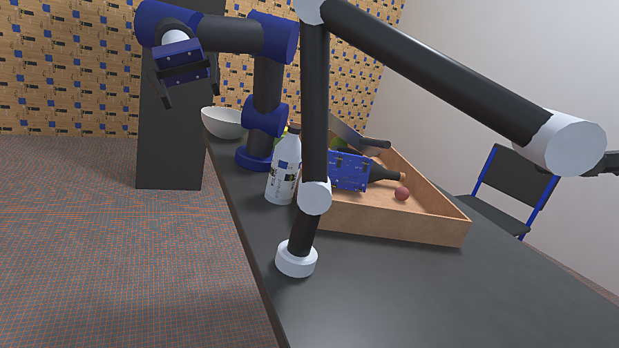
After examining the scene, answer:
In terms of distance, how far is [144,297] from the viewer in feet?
4.753

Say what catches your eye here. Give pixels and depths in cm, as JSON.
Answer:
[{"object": "ball", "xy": [401, 193], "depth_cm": 96.4}, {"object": "box", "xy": [348, 170], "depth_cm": 91.9}, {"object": "bowl", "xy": [223, 126], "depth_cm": 105.3}, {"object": "pan", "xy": [356, 138], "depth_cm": 103.5}]

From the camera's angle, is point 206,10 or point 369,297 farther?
point 206,10

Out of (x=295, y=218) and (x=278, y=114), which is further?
(x=278, y=114)

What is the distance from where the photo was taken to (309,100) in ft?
1.539

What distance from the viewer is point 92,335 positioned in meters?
1.241

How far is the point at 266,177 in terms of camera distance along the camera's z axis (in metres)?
0.919

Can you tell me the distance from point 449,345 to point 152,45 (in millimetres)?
762

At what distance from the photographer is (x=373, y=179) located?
1017mm

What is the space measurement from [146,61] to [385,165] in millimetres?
1515

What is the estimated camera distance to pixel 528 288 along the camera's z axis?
71.9cm

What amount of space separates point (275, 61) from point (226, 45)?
12.0 cm

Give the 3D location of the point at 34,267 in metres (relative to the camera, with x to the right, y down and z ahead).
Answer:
(-1.195, 0.407, 1.455)

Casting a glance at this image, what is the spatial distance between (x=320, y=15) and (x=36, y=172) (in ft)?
8.025

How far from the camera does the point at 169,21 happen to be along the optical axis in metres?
0.625

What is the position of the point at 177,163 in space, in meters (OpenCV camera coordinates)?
(-0.892, -0.068, 2.255)

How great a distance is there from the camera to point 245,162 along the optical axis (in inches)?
36.41

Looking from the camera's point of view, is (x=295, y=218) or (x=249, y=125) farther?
(x=249, y=125)
